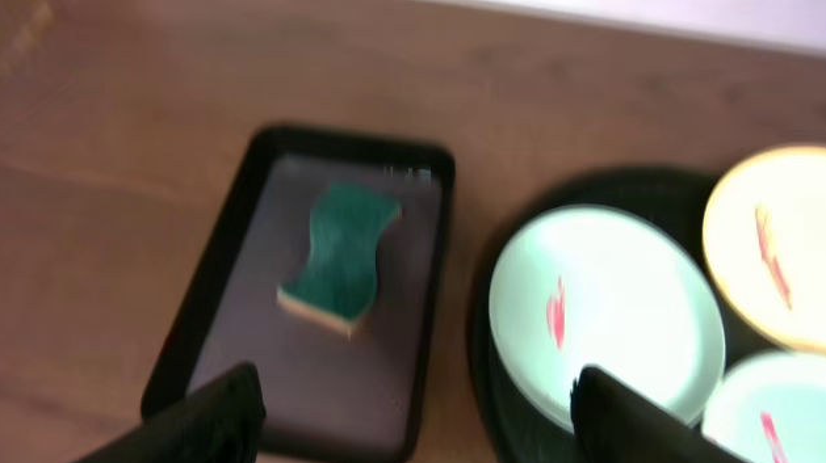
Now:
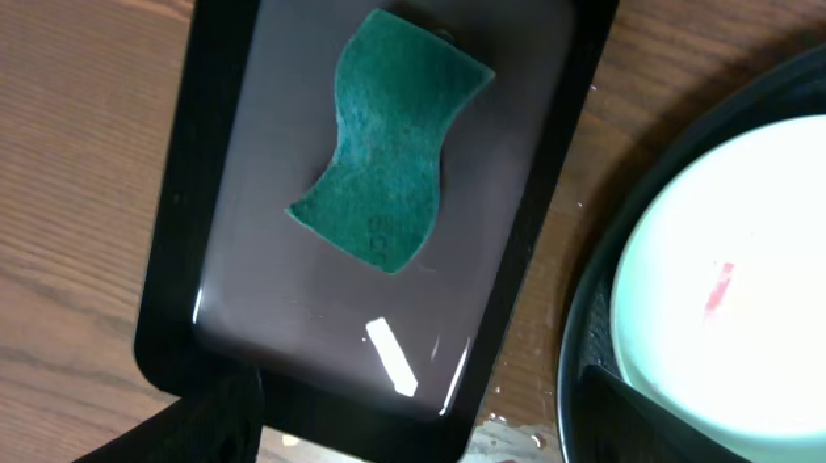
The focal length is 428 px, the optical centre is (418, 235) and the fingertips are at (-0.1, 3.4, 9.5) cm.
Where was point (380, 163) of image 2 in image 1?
[339, 257]
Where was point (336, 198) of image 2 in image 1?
[313, 279]
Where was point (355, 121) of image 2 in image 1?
[322, 236]
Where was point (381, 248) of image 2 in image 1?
[342, 305]
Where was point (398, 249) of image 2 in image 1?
[354, 305]
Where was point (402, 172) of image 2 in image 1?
[353, 261]
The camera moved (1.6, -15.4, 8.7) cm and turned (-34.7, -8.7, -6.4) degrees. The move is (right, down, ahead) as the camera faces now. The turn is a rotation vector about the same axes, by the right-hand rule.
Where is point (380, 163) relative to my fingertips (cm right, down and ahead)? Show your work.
Same point in image 1: (339, 257)
Lens distortion: small
Without the rotation = (339, 257) rotated by (34.7, 8.7, 6.4) degrees = (413, -35)
Shift in y = -35 - 163 = -198 px
Pixels from centre = -35 - 235 = -270 px
Depth = (focal length × move down - pixels from centre × move ahead) / shift = (428 × (-15.4) - (-270) × 8.7) / (-198) = (-6591.2 - (-2349)) / (-198) = -4242.2 / (-198) = 21.4 cm
Right of the camera = (x - centre x) × depth / focal length = (380 - 418) × 21.4 / 428 = -1.9 cm
Down from the camera = (y - centre y) × depth / focal length = (163 - 235) × 21.4 / 428 = -3.6 cm
Offset = (right, down, depth) - fingertips = (-1.9, -3.6, 21.4) - (-0.1, 3.4, 9.5) = (-1.8, -7.0, 11.9) cm
Between the fingers? no
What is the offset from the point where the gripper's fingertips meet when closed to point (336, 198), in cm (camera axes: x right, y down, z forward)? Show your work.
Same point in image 1: (313, 279)
Lens distortion: small
Without the rotation = (313, 279) rotated by (34.7, 8.7, 6.4) degrees = (383, -8)
Shift in y = -8 - 198 = -206 px
Pixels from centre = -8 - 235 = -243 px
Depth = (focal length × move down - pixels from centre × move ahead) / shift = (428 × (-15.4) - (-243) × 8.7) / (-206) = (-6591.2 - (-2114.1)) / (-206) = -4477.1 / (-206) = 21.7 cm
Right of the camera = (x - centre x) × depth / focal length = (336 - 418) × 21.7 / 428 = -4.2 cm
Down from the camera = (y - centre y) × depth / focal length = (198 - 235) × 21.7 / 428 = -1.9 cm
Offset = (right, down, depth) - fingertips = (-4.2, -1.9, 21.7) - (-0.1, 3.4, 9.5) = (-4.1, -5.3, 12.2) cm
Between the fingers? no
